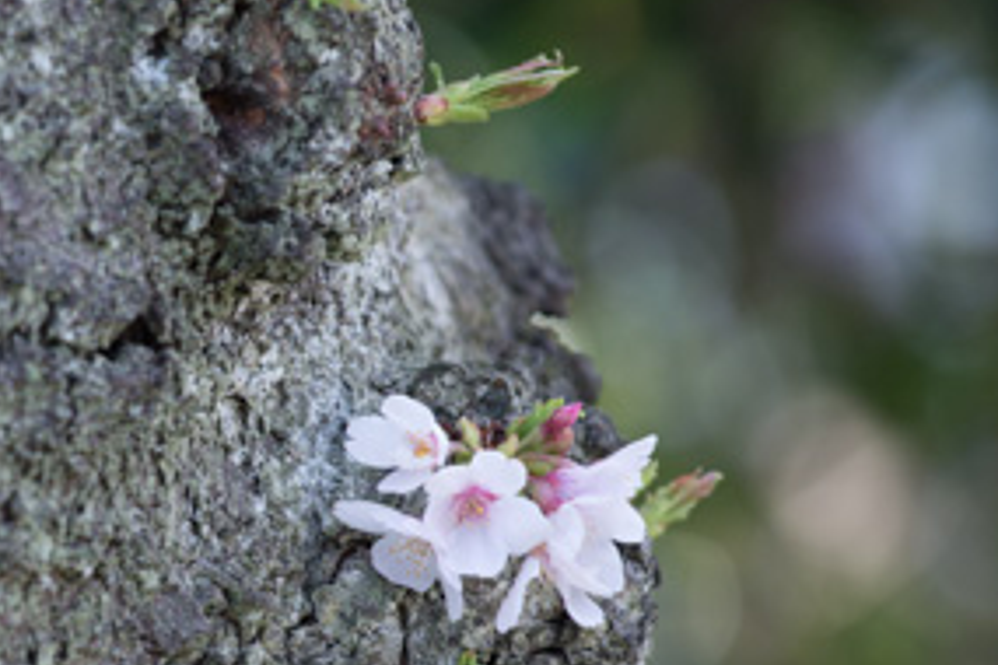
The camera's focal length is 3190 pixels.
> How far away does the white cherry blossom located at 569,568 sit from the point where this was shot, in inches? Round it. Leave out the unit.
30
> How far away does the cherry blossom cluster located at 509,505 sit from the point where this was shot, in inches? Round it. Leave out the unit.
29
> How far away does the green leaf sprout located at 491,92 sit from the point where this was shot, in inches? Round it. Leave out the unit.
30
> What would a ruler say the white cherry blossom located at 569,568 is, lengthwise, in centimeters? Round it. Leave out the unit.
3
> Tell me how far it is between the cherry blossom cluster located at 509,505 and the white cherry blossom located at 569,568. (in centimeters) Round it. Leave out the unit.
3
